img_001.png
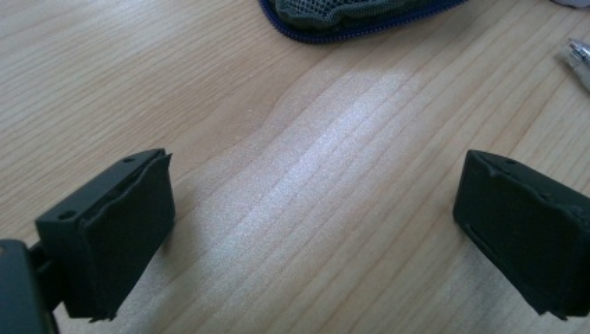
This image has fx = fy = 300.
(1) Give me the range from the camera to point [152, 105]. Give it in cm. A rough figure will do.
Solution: 11 cm
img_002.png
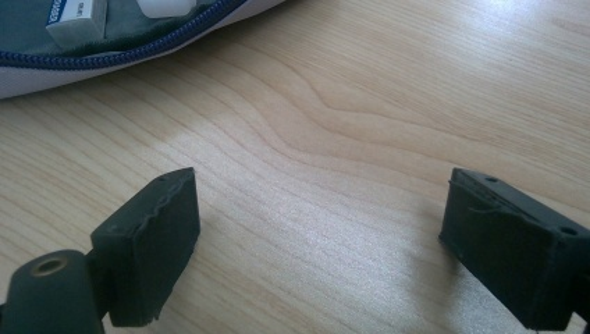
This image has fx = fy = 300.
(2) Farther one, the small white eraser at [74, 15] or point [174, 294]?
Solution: The small white eraser at [74, 15]
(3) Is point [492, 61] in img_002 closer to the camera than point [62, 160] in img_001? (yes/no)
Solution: No
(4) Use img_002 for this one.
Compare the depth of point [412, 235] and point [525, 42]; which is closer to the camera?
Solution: Point [412, 235]
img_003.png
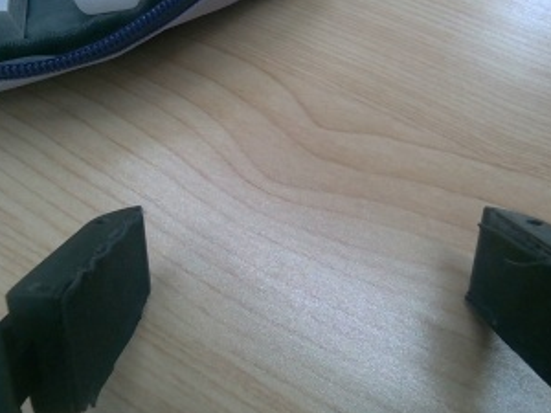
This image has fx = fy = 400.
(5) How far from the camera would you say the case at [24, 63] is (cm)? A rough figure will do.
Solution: 11 cm
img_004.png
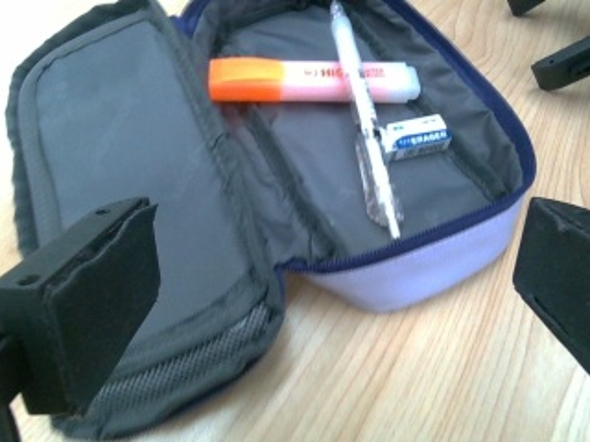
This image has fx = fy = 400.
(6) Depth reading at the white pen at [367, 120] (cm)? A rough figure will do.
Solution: 21 cm
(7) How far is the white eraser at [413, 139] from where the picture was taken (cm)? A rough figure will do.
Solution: 21 cm
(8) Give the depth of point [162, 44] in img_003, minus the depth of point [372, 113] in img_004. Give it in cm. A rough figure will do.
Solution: -7 cm
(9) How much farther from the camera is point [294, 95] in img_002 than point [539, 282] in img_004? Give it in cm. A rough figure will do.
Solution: 4 cm
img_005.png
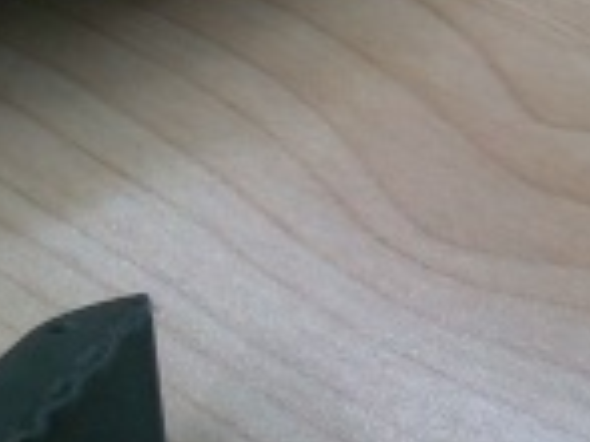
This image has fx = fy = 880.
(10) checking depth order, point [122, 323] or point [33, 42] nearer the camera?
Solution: Point [122, 323]
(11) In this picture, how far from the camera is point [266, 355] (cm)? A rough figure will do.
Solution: 11 cm
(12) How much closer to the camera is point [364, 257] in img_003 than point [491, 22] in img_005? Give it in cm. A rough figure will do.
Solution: 3 cm
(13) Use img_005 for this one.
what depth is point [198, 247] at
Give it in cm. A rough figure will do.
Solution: 12 cm
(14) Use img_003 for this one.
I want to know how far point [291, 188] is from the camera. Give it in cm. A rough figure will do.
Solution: 12 cm
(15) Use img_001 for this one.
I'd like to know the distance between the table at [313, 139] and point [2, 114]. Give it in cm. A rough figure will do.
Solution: 12 cm
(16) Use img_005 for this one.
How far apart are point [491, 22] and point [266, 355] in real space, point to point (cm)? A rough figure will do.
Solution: 6 cm
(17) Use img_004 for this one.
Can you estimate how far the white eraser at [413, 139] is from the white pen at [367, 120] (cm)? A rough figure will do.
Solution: 3 cm
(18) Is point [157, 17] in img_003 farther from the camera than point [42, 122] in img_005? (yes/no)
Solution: No
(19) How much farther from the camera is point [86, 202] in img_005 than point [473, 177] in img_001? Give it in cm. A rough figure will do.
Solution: 5 cm
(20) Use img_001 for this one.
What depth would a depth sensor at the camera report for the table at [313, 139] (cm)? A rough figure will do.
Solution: 11 cm
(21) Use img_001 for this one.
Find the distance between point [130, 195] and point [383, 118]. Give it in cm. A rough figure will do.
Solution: 9 cm
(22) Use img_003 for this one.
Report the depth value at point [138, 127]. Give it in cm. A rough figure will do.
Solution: 13 cm
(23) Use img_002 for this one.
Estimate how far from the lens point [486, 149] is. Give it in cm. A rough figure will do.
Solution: 12 cm
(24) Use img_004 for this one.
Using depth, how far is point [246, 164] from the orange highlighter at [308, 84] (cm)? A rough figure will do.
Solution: 6 cm
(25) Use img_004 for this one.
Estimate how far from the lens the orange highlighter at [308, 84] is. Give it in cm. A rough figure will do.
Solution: 22 cm
